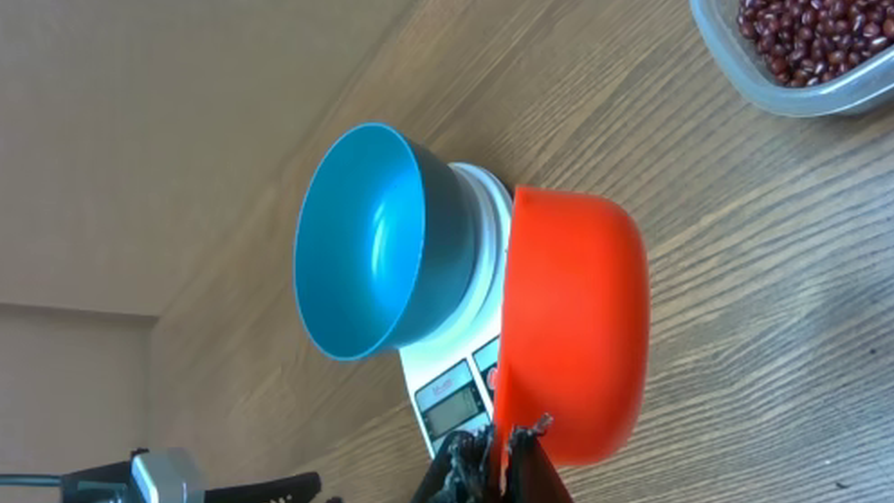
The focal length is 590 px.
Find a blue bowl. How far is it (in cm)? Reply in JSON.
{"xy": [386, 231], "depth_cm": 48.1}
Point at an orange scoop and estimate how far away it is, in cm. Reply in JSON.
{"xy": [574, 325], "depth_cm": 10.6}
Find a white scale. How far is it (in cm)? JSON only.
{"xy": [449, 361], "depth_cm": 43.9}
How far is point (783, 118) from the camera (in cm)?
31.7
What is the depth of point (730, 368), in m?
0.32
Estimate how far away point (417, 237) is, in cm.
46.4
